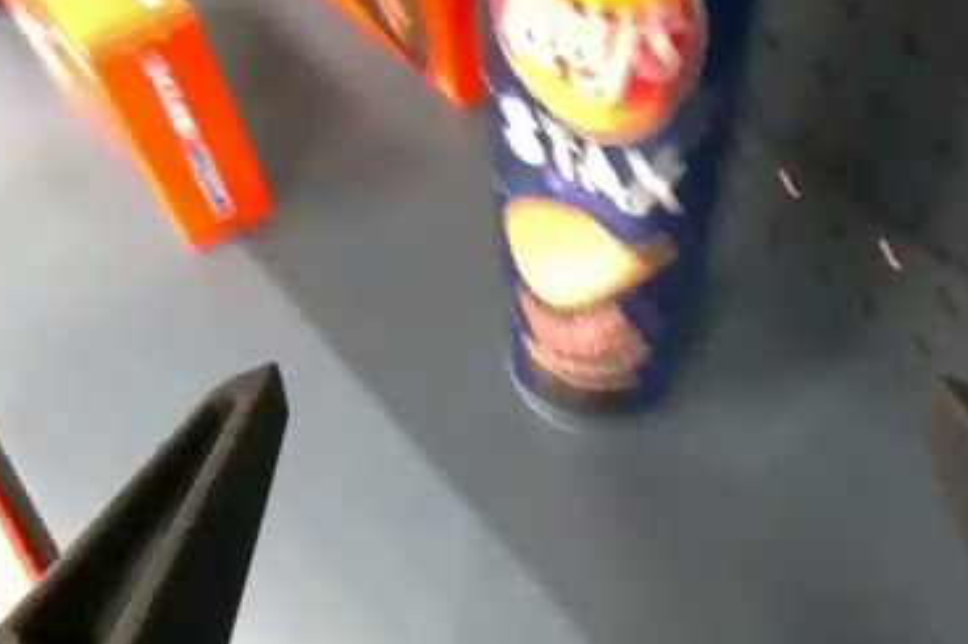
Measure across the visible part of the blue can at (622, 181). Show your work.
Physical size: about 6.2 cm
Endpoints: (498, 181), (716, 181)
Apparent size = 716 - 498 = 218 px
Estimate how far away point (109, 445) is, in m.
0.338
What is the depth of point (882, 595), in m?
0.305
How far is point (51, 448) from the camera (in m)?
0.338
